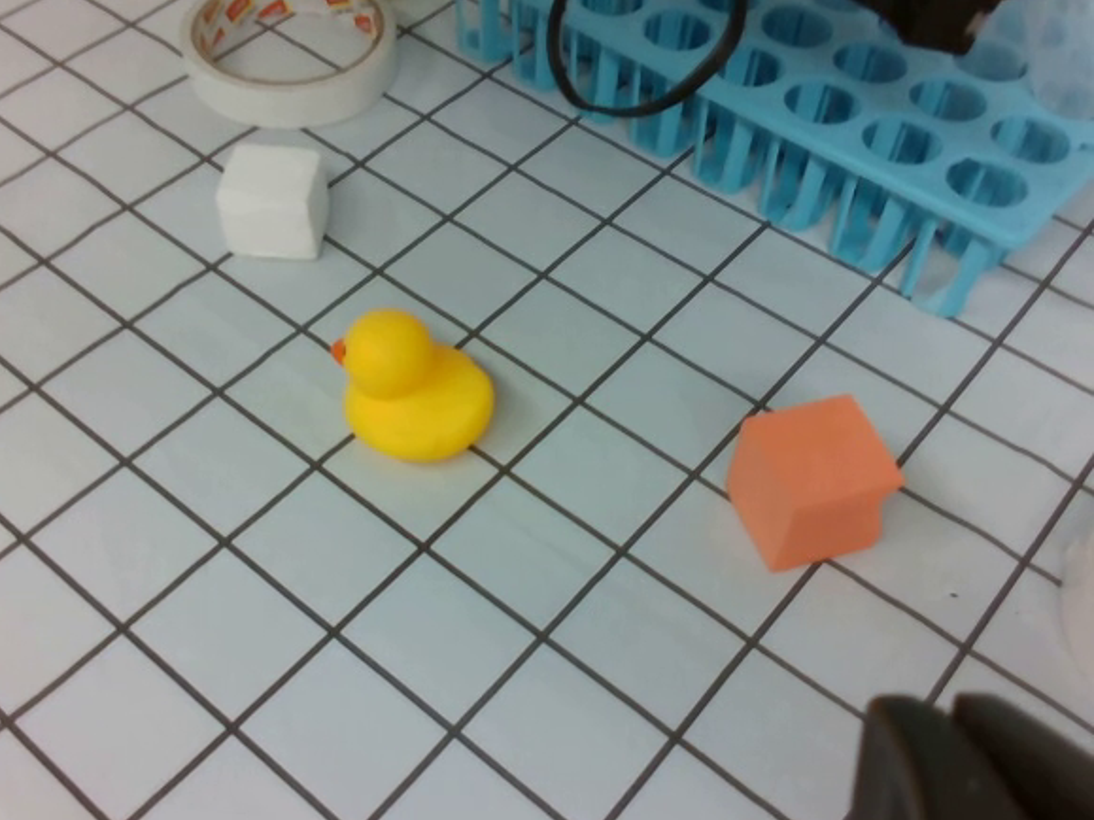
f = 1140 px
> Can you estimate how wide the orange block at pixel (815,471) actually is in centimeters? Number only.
5.0
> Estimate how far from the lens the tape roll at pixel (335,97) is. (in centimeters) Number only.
48.1
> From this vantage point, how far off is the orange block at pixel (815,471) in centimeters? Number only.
33.4
